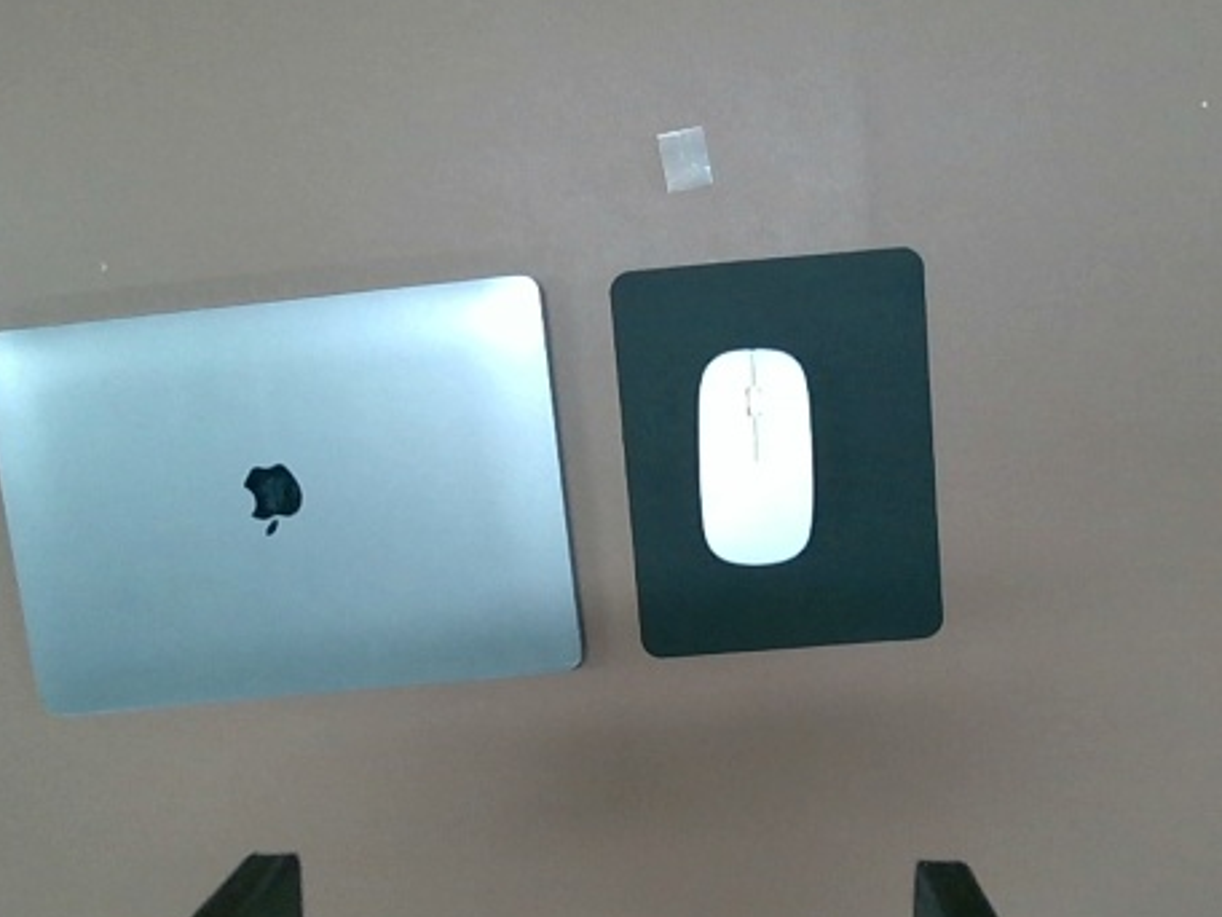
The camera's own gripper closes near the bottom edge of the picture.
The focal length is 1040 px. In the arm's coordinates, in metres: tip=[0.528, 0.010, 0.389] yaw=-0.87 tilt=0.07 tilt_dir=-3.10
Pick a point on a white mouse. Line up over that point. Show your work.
White mouse: pixel (754, 454)
Going straight down, the gripper lands at: (690, 500)
Error right in the image ≈ 0.034 m
Error up in the image ≈ 0.025 m
Image right, in the arm's axes = (cos(yaw), sin(yaw)) = (cos(-0.87), sin(-0.87)) = (0.645, -0.764)
Image up, in the arm's axes = (-sin(yaw), cos(yaw)) = (0.764, 0.645)
Move = error right × image right + error up × image up = 0.034 × (0.645, -0.764) + 0.025 × (0.764, 0.645) = (0.041, -0.010) m
New position = tip + move = (0.528, 0.010) + (0.041, -0.010) = (0.569, 0.000) m
Length of the move = √(0.041² + (-0.010)²) = 0.042 m
Already lined up (within 0.02 m)? 0.042 ≥ 0.02, so no
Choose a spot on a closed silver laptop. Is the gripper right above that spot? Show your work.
Closed silver laptop: pixel (282, 489)
Going straight down, the gripper lands at: (690, 500)
Error right in the image ≈ -0.217 m
Error up in the image ≈ 0.010 m
Image right, in the arm's axes = (cos(yaw), sin(yaw)) = (cos(-0.87), sin(-0.87)) = (0.645, -0.764)
Image up, in the arm's axes = (-sin(yaw), cos(yaw)) = (0.764, 0.645)
Move = error right × image right + error up × image up = -0.217 × (0.645, -0.764) + 0.010 × (0.764, 0.645) = (-0.132, 0.172) m
New position = tip + move = (0.528, 0.010) + (-0.132, 0.172) = (0.396, 0.182) m
Length of the move = √((-0.132)² + 0.172²) = 0.217 m
Lined up (within 0.02 m)? 0.217 ≥ 0.02, so no
